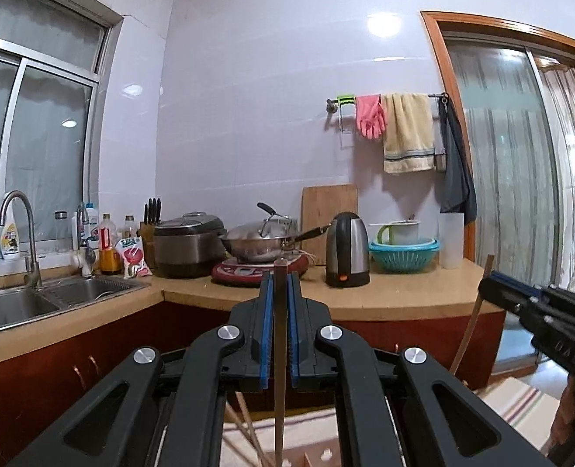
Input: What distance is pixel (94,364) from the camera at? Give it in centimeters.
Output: 53.5 cm
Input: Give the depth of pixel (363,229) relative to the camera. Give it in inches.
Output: 33.5 in
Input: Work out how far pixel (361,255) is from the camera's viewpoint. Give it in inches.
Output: 32.7 in
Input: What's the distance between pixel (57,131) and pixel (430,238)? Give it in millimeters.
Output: 1983 mm
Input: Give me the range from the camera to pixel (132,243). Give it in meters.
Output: 1.049 m
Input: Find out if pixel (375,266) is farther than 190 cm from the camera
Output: no
